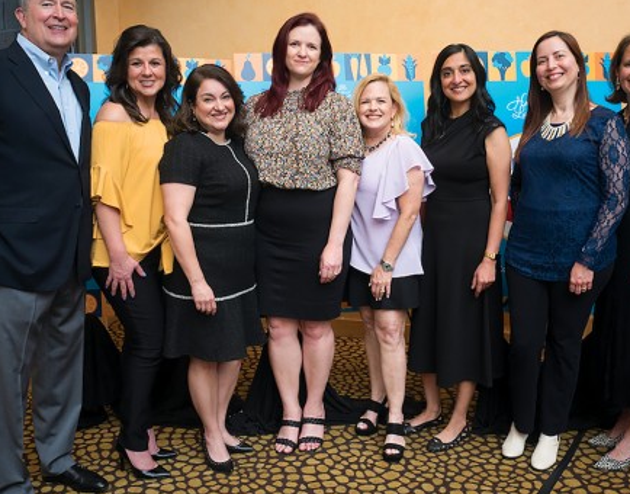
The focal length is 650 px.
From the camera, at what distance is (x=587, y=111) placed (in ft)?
8.11

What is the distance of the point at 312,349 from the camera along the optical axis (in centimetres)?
280

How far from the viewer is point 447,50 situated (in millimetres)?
2664

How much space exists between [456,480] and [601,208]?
3.89ft

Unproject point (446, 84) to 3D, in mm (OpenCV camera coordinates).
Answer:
(540, -665, 2689)

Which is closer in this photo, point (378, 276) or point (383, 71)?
point (378, 276)

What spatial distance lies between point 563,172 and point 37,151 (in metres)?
1.88

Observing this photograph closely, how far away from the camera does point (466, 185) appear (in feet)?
8.77

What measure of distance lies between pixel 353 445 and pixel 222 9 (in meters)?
3.09

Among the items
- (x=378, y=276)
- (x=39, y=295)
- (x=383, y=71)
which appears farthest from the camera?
(x=383, y=71)

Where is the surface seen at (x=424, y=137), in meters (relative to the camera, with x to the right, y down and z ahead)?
(0.47, -0.47, 2.82)

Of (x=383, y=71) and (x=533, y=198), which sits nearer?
(x=533, y=198)

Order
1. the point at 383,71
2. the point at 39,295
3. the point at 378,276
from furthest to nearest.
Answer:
the point at 383,71 → the point at 378,276 → the point at 39,295

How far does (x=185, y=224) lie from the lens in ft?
7.76

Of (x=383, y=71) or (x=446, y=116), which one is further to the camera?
(x=383, y=71)

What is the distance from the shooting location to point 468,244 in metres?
2.69

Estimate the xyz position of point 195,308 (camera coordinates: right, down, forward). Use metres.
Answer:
(-0.46, 0.23, 2.49)

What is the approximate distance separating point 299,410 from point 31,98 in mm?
1690

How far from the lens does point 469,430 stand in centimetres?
298

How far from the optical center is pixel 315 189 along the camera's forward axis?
256 centimetres

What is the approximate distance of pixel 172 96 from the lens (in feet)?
8.38

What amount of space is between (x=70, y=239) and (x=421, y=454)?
5.52ft

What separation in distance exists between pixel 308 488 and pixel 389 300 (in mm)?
814
